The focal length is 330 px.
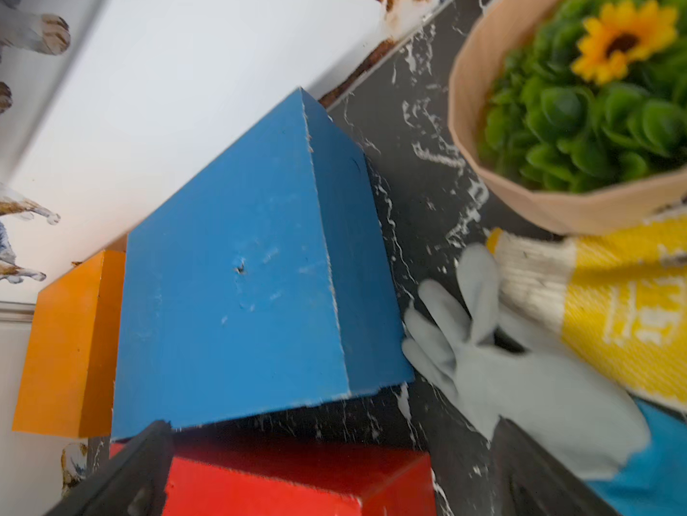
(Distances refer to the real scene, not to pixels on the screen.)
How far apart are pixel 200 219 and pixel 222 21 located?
206 mm

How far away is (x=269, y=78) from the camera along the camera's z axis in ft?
1.378

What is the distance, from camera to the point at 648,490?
0.202m

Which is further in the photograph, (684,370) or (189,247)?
(189,247)

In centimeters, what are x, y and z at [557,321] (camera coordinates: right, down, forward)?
(15.4, 4.3, 23.9)

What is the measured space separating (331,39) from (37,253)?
646 mm

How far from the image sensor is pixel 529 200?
0.169 m

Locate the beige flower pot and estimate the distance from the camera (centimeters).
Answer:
[587, 208], 15.7 centimeters

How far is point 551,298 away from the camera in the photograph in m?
0.238

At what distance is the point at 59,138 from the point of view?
423 mm

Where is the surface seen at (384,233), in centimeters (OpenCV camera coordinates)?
(4.3, -2.5, 35.3)

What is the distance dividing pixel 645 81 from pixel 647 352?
15.7cm

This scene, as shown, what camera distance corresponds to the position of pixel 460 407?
0.261m

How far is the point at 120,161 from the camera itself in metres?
0.486

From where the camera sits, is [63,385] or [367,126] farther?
[63,385]

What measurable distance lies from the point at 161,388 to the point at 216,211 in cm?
17.6

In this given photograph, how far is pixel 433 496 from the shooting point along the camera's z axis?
274 mm

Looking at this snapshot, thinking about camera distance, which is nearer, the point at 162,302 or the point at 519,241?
the point at 519,241
